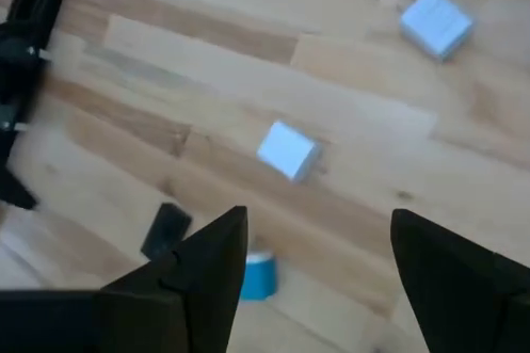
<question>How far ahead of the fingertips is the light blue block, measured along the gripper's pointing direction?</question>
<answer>~20.0 cm</answer>
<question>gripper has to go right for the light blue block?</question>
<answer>Yes</answer>
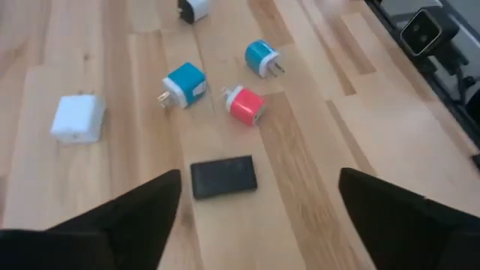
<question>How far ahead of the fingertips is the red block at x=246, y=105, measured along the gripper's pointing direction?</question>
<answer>~15.7 cm</answer>
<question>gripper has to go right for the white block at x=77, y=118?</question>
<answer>No</answer>
